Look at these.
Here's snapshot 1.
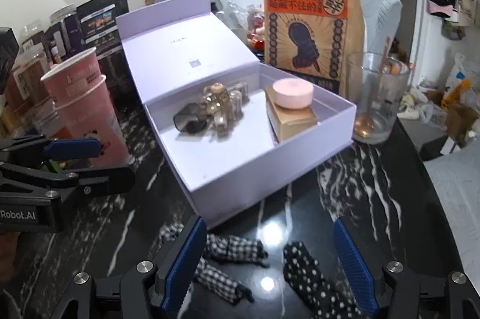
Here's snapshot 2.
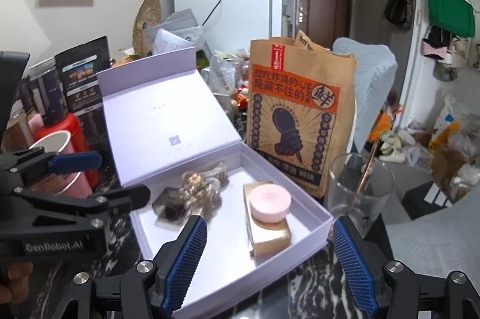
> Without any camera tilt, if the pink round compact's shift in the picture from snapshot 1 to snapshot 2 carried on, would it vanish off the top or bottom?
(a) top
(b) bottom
b
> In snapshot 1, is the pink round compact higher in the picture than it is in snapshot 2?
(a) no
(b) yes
b
